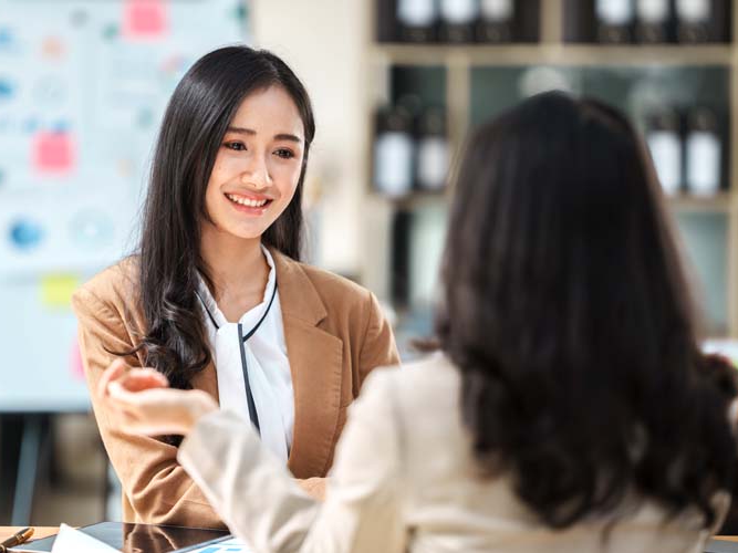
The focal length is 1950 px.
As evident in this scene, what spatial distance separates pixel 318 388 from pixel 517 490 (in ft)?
4.74

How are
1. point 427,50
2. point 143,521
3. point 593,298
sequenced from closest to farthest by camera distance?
1. point 593,298
2. point 143,521
3. point 427,50

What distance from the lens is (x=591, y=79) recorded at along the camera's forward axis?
7.73m

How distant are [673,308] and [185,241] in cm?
149

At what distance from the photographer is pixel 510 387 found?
5.69 feet

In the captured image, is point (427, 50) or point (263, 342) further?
point (427, 50)

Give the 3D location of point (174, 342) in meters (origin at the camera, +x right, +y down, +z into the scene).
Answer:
(-0.30, 0.10, 3.01)

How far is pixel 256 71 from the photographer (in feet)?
10.1

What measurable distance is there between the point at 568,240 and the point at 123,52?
3.94 m

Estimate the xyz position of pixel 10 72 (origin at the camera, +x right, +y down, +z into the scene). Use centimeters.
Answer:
(-100, -57, 543)

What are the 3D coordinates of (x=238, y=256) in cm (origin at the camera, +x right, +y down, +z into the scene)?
(-22, -3, 330)

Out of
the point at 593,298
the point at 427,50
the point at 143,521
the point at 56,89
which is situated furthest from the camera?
the point at 427,50

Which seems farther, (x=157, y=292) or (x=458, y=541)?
(x=157, y=292)

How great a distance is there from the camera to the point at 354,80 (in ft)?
28.0

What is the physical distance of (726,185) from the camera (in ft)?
23.6

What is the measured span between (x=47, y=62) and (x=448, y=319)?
385cm

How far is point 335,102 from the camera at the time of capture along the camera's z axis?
8.54 meters

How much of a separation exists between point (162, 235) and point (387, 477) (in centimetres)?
145

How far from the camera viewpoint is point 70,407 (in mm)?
5460

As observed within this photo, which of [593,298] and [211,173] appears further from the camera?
[211,173]

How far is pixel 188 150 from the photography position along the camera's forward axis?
3.04 metres

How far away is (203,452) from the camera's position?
1.99m

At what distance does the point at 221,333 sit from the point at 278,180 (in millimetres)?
261
